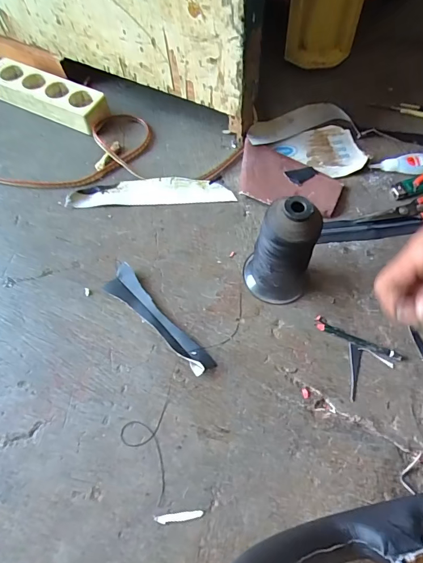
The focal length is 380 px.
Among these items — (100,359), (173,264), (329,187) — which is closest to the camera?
(100,359)

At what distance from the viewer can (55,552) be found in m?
0.34

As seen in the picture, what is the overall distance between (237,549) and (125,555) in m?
0.10

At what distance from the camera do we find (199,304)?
452mm

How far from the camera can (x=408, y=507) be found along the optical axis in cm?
33.6

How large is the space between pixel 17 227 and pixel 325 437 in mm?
459

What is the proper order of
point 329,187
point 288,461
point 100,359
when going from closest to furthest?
1. point 288,461
2. point 100,359
3. point 329,187

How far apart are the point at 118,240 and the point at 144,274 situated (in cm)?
6.3

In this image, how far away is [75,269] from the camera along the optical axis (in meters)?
0.48

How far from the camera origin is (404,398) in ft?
1.34

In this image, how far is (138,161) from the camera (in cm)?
54.7

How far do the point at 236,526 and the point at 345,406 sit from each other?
161mm

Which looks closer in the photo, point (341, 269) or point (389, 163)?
point (341, 269)

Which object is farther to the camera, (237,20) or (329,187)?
(329,187)

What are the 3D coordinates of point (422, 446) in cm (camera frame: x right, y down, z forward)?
(21.6, 16.9, 38.6)

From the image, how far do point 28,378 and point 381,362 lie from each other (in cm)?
39.5

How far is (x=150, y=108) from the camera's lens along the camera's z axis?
599 millimetres

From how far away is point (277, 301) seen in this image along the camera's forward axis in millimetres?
454

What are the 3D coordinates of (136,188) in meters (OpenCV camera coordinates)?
(-0.106, -0.131, 0.530)

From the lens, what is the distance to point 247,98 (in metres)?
0.50

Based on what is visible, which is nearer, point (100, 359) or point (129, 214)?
point (100, 359)

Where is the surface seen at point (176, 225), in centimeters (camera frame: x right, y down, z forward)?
(-4.8, -7.6, 50.7)

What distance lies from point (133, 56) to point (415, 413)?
567 millimetres
